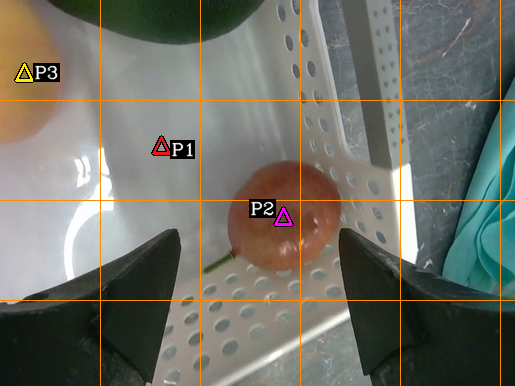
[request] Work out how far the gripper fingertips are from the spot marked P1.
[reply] ~76 millimeters.
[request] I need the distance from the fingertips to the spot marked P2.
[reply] ~17 millimeters.
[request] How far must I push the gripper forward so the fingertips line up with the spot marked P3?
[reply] ~19 millimeters.
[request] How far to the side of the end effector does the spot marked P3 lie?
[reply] 78 millimeters to the left.
